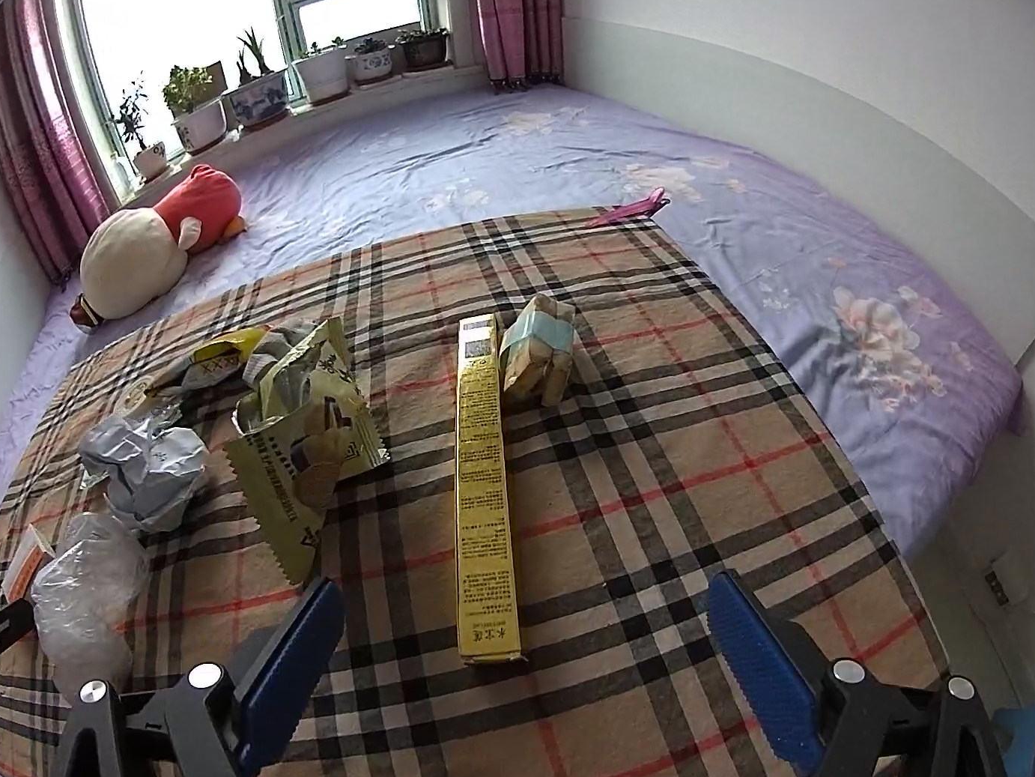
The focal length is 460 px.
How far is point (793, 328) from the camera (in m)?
0.58
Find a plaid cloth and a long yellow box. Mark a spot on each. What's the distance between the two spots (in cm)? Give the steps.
Plaid cloth: pixel (606, 773), depth ≈ 10.5 cm
Long yellow box: pixel (490, 635), depth ≈ 12.1 cm
Offset in the image plane ≈ 5.1 cm
Depth offset = 12.1 − 10.5 = 1.6 cm
Distance = √(offset in the image plane² + depth offset²) = √(5.1² + 1.6²) = 5.3 cm
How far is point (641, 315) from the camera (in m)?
0.23
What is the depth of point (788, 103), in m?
0.74
